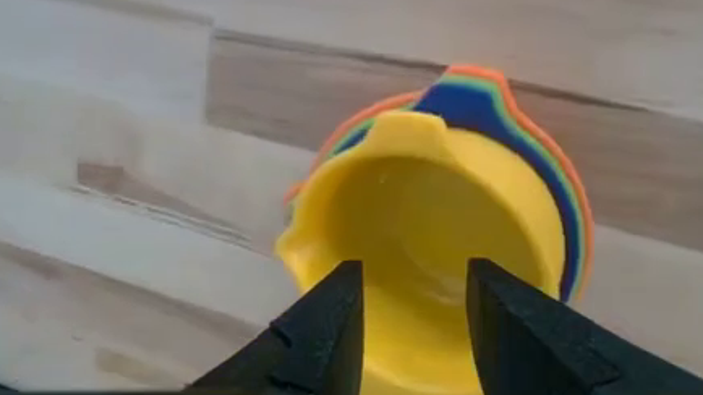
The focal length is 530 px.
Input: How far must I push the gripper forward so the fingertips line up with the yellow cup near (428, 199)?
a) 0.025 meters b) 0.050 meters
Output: b
